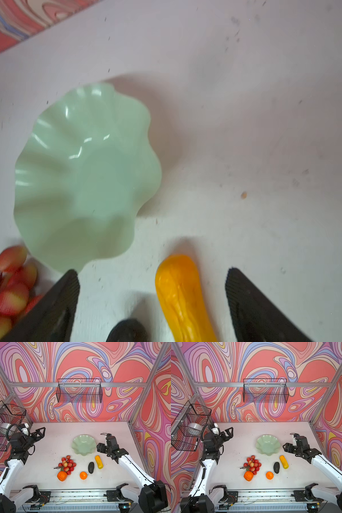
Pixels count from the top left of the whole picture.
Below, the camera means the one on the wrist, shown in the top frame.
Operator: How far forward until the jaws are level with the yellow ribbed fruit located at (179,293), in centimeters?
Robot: 5.5 cm.
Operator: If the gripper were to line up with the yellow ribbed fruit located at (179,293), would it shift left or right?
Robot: Right.
